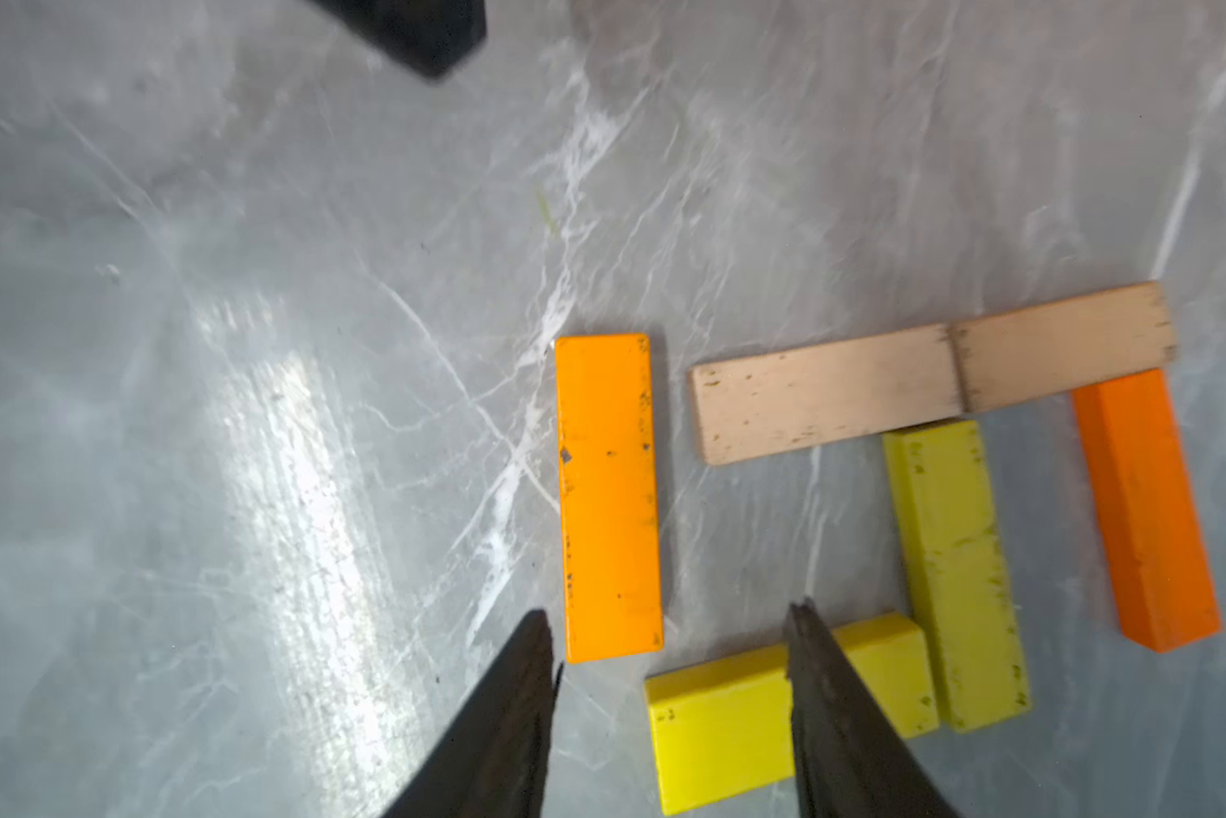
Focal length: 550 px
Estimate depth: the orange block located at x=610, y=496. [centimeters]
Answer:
16.4cm.
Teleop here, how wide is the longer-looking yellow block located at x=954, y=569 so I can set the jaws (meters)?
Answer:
0.033m.
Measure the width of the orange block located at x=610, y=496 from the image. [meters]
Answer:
0.029m.
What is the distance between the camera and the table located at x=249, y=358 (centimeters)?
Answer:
16.2cm.
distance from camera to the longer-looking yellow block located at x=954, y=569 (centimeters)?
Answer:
17.9cm.
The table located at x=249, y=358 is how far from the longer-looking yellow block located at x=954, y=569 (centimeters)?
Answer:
22.8cm.
